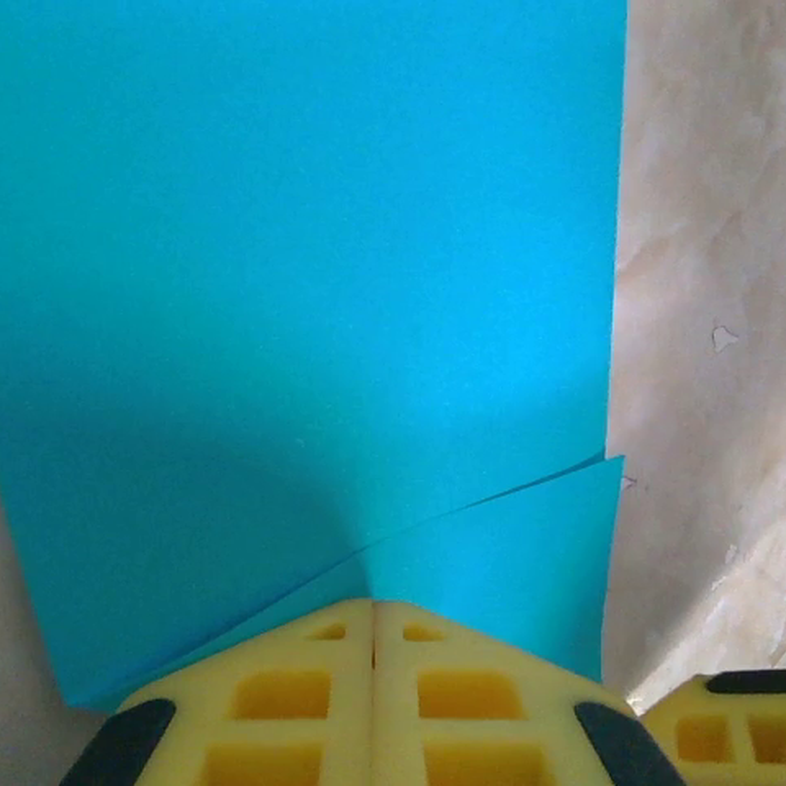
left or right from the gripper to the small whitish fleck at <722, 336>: Right
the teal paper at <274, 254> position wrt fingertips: Left by 1.2 cm, up by 5.4 cm and forward by 0.5 cm
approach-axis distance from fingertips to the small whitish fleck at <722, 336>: 8.2 cm
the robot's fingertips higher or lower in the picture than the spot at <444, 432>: Lower
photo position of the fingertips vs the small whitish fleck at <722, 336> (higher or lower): Lower
